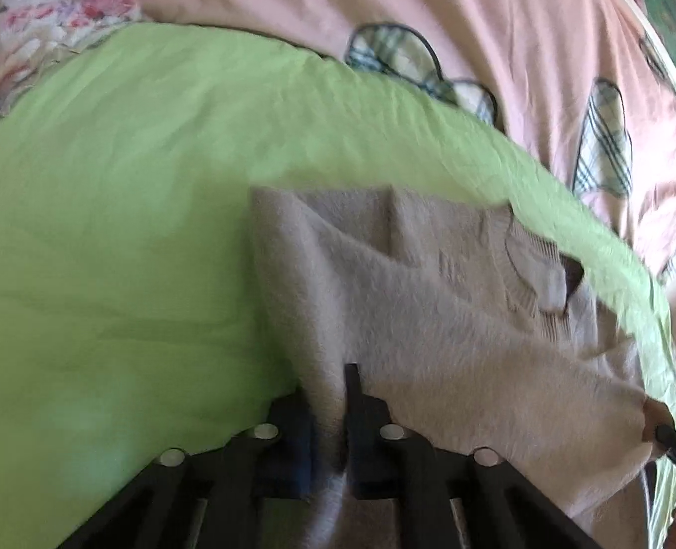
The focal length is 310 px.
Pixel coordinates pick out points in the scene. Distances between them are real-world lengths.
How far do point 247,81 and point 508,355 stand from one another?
0.834 feet

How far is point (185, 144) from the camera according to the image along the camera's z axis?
0.461 feet

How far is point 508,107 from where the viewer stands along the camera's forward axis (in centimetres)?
28.4

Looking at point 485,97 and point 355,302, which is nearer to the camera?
point 355,302

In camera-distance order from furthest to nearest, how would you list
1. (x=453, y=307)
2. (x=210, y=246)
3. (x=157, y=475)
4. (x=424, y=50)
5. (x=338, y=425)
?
(x=424, y=50)
(x=453, y=307)
(x=210, y=246)
(x=338, y=425)
(x=157, y=475)

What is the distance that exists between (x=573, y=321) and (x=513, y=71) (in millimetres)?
275

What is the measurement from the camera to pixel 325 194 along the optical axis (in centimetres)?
14.6

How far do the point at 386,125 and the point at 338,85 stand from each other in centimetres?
5.8

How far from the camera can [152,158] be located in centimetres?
12.9

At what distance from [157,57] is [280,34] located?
125 mm

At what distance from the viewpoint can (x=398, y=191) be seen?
0.158 meters

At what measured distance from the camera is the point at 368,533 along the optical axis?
7.9cm

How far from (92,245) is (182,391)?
0.075m

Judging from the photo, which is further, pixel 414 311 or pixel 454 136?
pixel 454 136

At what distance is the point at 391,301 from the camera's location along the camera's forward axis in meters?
0.133

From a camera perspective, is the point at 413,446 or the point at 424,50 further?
the point at 424,50

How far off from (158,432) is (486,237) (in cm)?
21.2

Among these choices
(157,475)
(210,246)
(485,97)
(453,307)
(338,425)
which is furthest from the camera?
(485,97)

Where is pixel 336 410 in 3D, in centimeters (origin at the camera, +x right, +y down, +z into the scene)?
(0.0, 4.1, 8.6)

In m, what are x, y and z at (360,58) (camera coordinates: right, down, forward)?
(0.025, -0.225, 0.261)

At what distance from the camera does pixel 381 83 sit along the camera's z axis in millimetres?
261

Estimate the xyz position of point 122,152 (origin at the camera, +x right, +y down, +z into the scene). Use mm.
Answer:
(-113, -67, 124)

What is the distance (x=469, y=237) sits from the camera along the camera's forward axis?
185 mm
